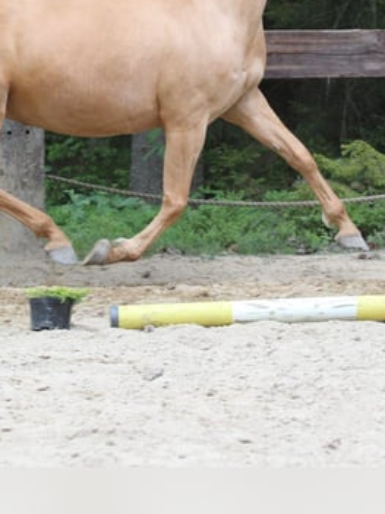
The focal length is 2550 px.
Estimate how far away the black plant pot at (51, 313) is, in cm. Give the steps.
Opposite edges: (29, 313), (72, 313)
Actual size ≈ 17.4 cm
Size in pixels = 72 - 29 = 43 px
Distance from the camera = focal length × actual size / size in pixels = 2550 × 17.4 / 43 = 1031.9 cm
